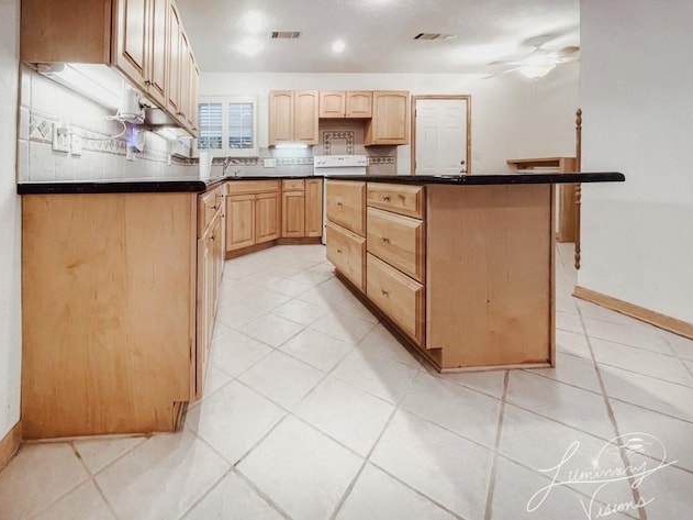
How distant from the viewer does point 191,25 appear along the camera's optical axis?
3.83 metres

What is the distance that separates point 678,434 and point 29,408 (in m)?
2.03

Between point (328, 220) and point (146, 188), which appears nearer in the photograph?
point (146, 188)

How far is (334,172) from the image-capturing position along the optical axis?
18.1ft

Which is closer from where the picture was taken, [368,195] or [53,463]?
[53,463]

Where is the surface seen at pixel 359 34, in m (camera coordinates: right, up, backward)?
(0.14, 2.39, -4.15)

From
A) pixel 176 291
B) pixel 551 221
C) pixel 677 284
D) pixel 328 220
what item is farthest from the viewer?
pixel 328 220

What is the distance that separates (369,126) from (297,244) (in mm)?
1992

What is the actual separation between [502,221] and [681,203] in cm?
122

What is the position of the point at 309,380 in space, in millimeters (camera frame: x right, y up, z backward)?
(-155, -502, -1622)

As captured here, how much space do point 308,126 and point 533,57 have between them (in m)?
3.00

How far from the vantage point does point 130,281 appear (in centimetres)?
122

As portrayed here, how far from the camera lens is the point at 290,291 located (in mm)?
2922

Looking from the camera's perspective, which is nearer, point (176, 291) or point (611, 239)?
point (176, 291)

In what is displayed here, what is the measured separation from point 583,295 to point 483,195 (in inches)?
64.8

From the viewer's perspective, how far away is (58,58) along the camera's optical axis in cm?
125

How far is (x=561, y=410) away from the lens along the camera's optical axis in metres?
1.38

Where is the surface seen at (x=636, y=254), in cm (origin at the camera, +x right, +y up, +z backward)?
(172, 3, -232)

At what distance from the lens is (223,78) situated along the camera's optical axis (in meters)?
5.44

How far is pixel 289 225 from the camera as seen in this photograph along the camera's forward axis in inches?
198

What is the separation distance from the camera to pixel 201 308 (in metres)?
1.33

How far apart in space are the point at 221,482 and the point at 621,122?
2.82 m

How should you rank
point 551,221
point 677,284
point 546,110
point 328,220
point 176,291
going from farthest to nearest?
point 546,110, point 328,220, point 677,284, point 551,221, point 176,291
